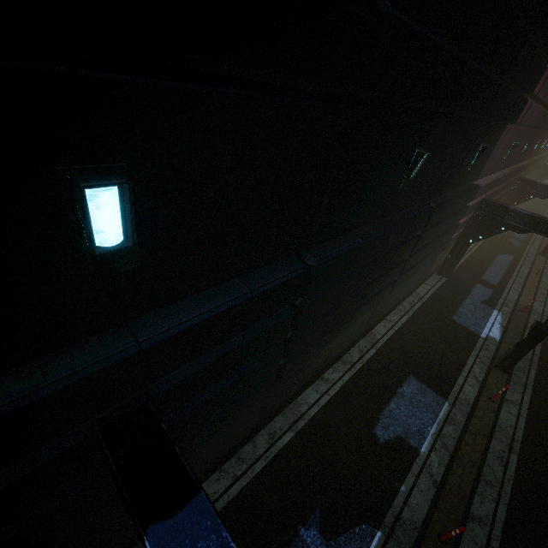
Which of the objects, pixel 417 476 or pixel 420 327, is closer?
pixel 417 476

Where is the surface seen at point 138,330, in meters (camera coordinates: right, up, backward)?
(-1.44, -0.60, -2.91)

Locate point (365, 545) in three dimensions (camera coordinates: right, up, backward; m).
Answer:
(2.10, -6.25, -6.32)

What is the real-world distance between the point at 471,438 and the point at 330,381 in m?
4.65

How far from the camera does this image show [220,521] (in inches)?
99.6

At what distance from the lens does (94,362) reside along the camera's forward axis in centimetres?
257

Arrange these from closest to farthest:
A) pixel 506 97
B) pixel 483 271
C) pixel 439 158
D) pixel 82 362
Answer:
pixel 82 362 < pixel 439 158 < pixel 506 97 < pixel 483 271

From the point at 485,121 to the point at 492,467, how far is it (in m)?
10.3

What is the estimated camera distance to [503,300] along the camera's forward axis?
52.0 feet

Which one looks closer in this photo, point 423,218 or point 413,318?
point 423,218

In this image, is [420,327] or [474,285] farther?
[474,285]

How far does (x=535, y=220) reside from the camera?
13.1 m

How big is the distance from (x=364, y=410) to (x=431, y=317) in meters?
7.04

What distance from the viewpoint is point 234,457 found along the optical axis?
731cm

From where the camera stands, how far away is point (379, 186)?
5289 mm

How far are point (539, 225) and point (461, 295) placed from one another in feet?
15.7

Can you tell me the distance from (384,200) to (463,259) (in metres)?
17.5

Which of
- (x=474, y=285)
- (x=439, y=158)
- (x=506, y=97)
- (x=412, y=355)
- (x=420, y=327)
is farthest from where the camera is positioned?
(x=474, y=285)

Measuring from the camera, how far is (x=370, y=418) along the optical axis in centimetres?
881

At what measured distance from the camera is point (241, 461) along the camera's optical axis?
7258 millimetres

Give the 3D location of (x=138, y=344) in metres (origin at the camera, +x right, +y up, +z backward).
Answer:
(-1.40, -0.73, -2.82)

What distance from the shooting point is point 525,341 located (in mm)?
10438

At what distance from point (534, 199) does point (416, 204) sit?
46532 millimetres
